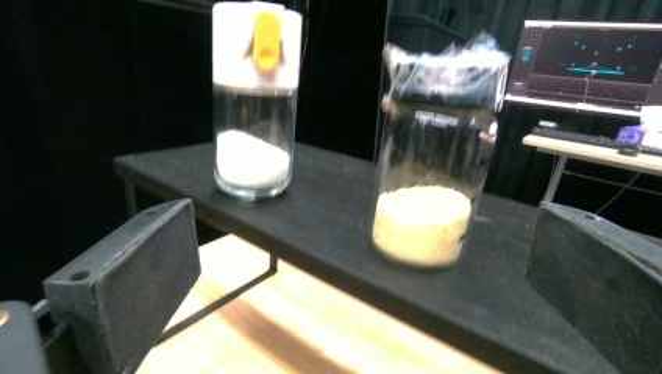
The lit monitor @ [594, 66] sits deeper in the scene than the point at [355, 265], by 119 centimeters.
As the crow flies, the lit monitor @ [594, 66] to the point at [581, 173] is 46 centimeters.
Between the point at [615, 169] and the point at [77, 321], the one closer to the camera is the point at [77, 321].
The real-world distance between the point at [283, 223] and the point at [355, 265] is approximately 6 centimeters.
The point at [581, 173] appears at a camera distance of 151 centimeters.
